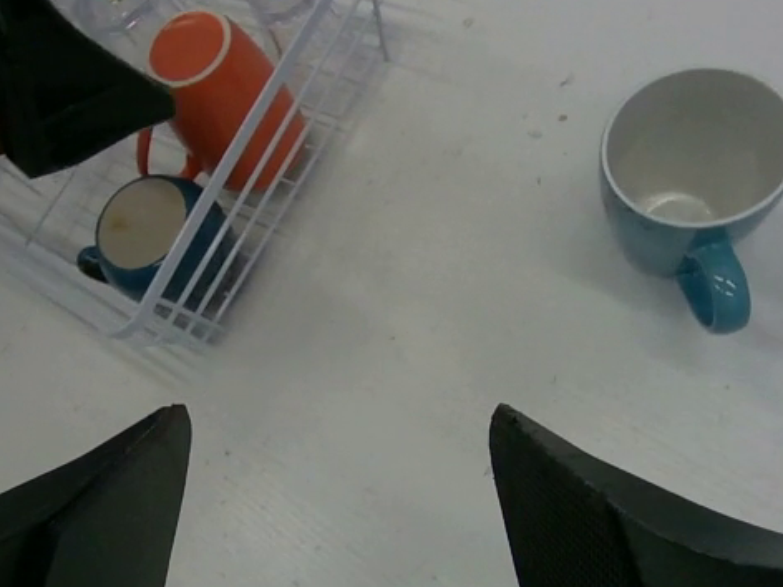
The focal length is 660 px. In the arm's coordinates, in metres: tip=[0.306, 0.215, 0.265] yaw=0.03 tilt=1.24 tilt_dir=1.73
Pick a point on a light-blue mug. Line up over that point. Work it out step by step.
Light-blue mug: pixel (702, 155)
Going straight down, the gripper lands at: (485, 498)
Gap right in the image ≈ 0.130 m
Gap up in the image ≈ 0.166 m
Image right, in the arm's axes = (cos(yaw), sin(yaw)) = (cos(0.03), sin(0.03)) = (1.000, 0.030)
Image up, in the arm's axes = (-sin(yaw), cos(yaw)) = (-0.030, 1.000)
Move = gap right * image right + gap up * image up = 0.130 * (1.000, 0.030) + 0.166 * (-0.030, 1.000) = (0.125, 0.170) m
Goal = tip + move = (0.306, 0.215) + (0.125, 0.170) = (0.431, 0.385) m
Length of the move = sqrt(0.125^2 + 0.170^2) = 0.211 m
Already lined up (within 0.02 m)? 0.211 >= 0.02, so no
